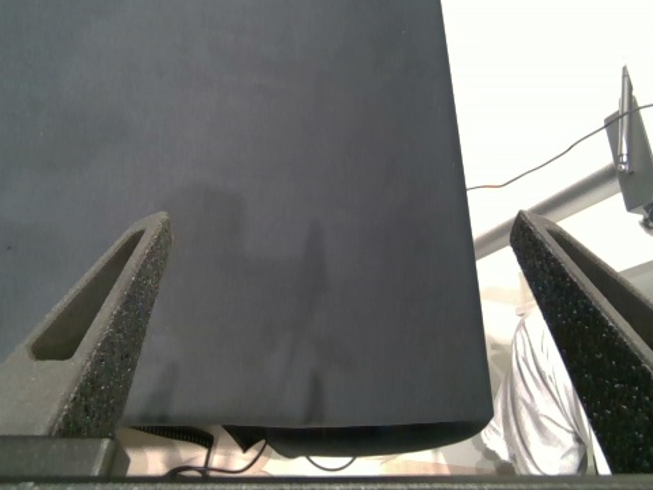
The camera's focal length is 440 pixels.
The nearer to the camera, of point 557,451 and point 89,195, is point 89,195.
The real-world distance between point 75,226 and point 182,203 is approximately 7.7 cm.
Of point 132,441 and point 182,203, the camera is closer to point 182,203.
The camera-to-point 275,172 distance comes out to 36.7 cm.
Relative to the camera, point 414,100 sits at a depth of 44.0 cm.
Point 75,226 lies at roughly 30.2 cm from the camera.
